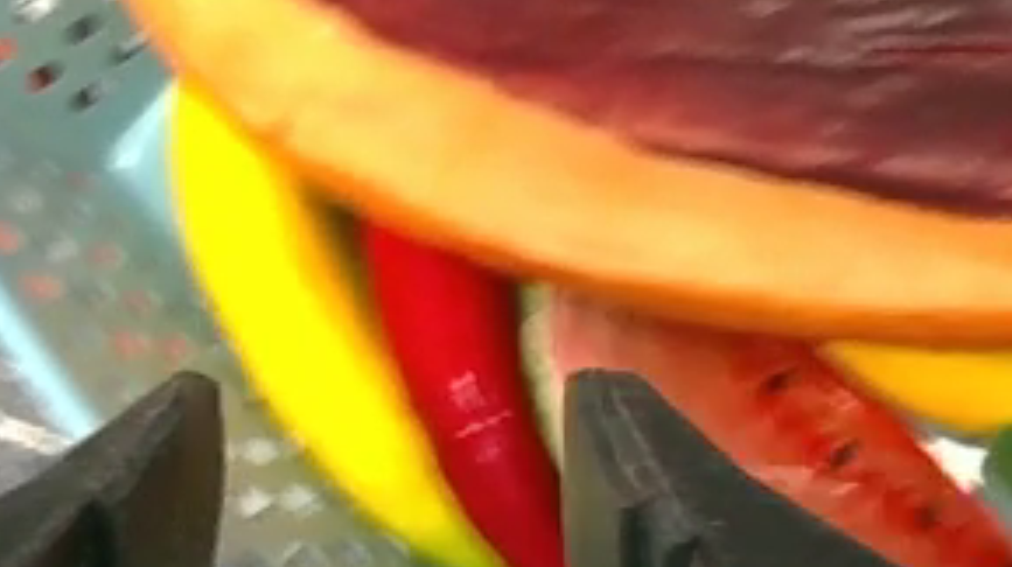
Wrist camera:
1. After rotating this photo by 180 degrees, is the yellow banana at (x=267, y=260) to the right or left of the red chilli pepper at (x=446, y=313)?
right
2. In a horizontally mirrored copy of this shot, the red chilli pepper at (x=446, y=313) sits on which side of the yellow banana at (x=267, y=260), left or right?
left
